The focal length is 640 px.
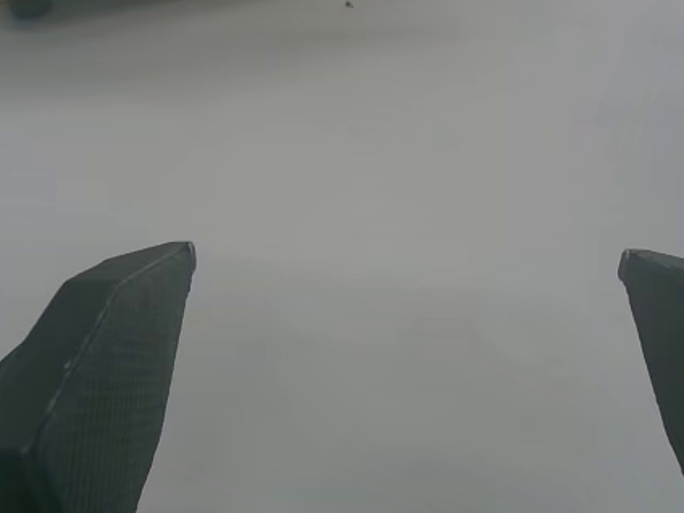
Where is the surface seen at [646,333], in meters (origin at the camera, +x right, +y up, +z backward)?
(0.044, -0.011, -0.092)

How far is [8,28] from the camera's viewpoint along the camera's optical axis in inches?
10.31

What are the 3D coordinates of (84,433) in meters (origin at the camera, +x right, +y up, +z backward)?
(-0.026, -0.018, -0.067)

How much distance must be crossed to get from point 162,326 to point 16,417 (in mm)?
27

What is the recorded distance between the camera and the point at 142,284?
0.08 meters

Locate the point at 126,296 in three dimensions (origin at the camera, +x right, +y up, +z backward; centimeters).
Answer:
(-2.6, -0.5, -7.7)

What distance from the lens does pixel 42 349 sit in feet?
0.22

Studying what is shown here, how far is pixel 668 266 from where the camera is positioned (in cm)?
8.6

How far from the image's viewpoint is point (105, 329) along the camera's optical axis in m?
0.07

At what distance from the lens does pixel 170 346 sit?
8.9 cm

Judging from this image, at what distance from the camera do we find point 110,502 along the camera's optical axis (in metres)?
0.07

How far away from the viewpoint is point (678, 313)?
82mm

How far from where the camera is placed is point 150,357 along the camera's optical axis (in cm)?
8.2
